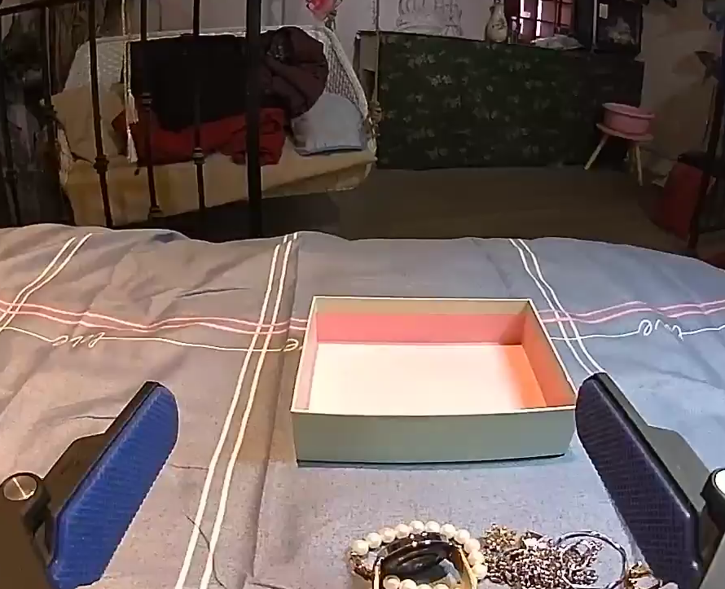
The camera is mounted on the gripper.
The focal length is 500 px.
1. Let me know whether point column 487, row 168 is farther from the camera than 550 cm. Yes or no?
no
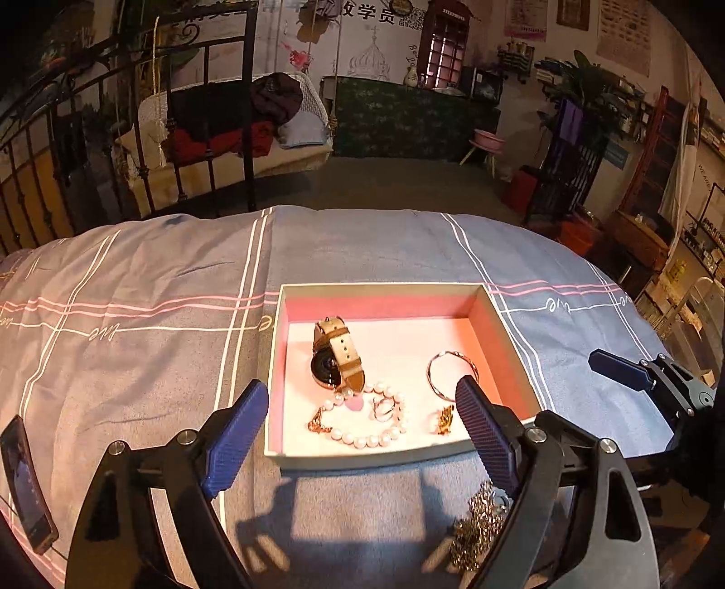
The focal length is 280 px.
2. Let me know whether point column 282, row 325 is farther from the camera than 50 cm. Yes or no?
no
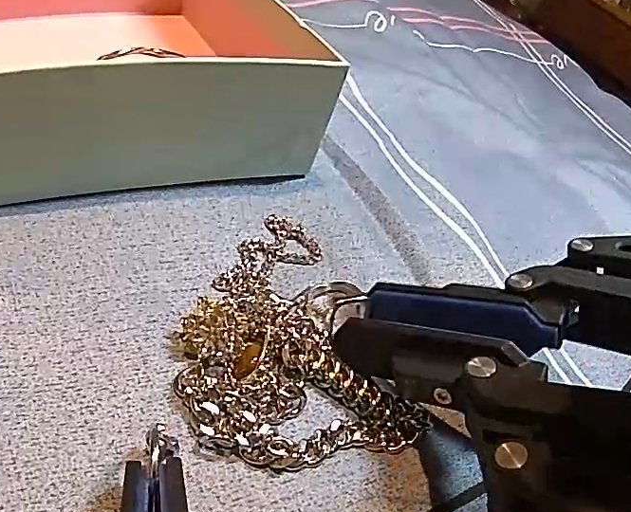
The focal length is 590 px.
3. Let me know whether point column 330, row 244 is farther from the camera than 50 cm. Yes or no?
no
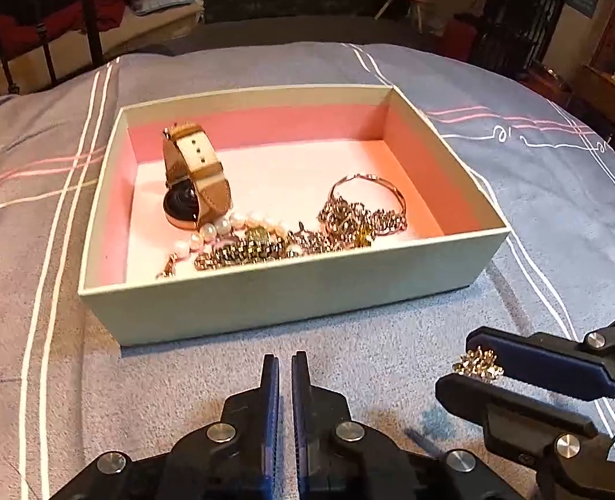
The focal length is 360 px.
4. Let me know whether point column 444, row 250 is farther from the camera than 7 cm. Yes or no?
yes
